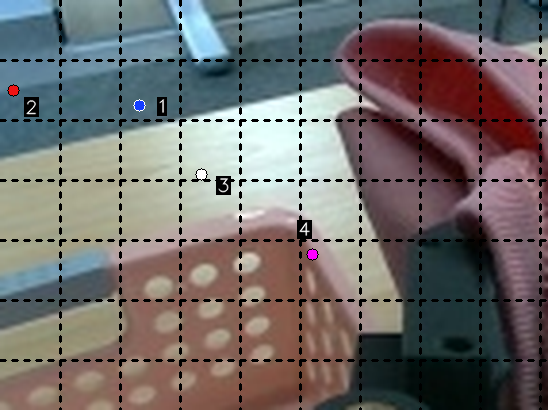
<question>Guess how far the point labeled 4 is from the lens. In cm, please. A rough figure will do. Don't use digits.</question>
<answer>Twenty-eight centimetres.</answer>
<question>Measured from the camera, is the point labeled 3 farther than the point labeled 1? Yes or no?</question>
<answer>No.</answer>
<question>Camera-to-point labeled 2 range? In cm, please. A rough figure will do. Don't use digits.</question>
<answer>One hundred seventy-four centimetres.</answer>
